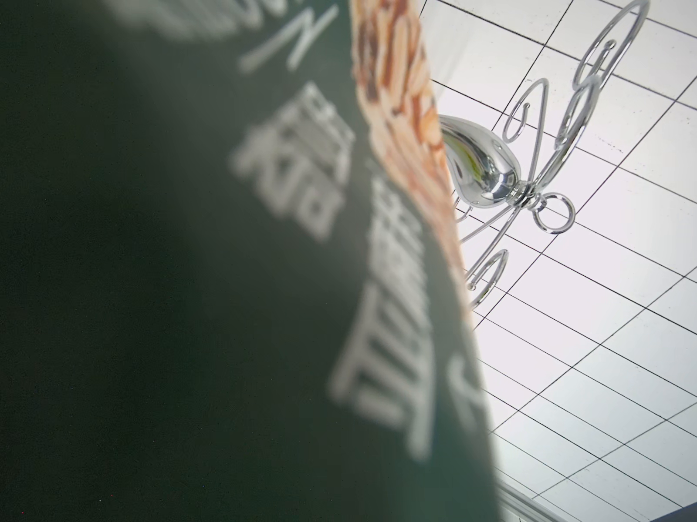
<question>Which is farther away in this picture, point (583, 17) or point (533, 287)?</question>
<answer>point (533, 287)</answer>
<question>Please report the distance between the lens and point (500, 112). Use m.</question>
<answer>0.481 m</answer>
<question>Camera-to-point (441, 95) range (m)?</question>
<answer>0.482 m</answer>
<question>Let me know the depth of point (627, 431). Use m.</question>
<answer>0.674 m</answer>
